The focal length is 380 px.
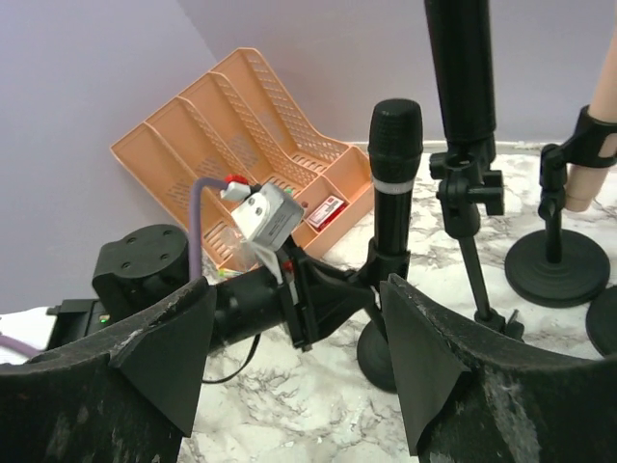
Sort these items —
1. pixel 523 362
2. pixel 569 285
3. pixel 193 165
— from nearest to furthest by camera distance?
pixel 523 362
pixel 569 285
pixel 193 165

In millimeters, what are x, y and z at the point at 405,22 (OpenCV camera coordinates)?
(148, -333, 590)

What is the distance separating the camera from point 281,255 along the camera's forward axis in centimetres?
31.6

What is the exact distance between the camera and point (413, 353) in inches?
4.04

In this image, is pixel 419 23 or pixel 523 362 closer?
pixel 523 362

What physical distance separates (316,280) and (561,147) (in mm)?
261

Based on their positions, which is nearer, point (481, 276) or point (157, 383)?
point (157, 383)

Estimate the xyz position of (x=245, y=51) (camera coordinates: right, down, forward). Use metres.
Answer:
(-0.133, -0.367, 0.755)

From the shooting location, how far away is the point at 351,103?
0.78 m

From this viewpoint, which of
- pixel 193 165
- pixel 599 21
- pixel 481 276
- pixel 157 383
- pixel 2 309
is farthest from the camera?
pixel 193 165

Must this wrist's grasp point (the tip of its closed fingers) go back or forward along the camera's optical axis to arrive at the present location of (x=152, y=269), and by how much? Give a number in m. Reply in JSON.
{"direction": "forward", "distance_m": 0.112}

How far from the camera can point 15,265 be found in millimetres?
651

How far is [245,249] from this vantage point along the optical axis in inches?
22.65

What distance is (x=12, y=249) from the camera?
0.64 meters

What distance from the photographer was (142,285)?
0.26m

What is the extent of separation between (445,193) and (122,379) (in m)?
0.19

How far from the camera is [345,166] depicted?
27.50 inches

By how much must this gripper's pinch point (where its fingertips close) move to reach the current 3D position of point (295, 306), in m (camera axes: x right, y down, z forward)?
(-0.008, 0.045, 0.189)

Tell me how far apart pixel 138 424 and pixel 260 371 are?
0.51 meters

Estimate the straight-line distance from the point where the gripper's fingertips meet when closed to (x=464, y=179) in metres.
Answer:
0.12

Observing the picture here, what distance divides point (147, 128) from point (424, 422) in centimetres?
75.0

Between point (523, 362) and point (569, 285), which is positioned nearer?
point (523, 362)

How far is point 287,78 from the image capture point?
2.689 feet

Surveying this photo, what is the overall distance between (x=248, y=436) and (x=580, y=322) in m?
0.44

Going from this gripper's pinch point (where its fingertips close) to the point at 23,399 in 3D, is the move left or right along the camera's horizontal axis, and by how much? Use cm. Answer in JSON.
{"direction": "left", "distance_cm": 3.4}

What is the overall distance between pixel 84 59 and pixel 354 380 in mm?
721

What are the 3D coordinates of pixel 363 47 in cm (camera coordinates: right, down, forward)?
(9.3, -32.9, 66.4)
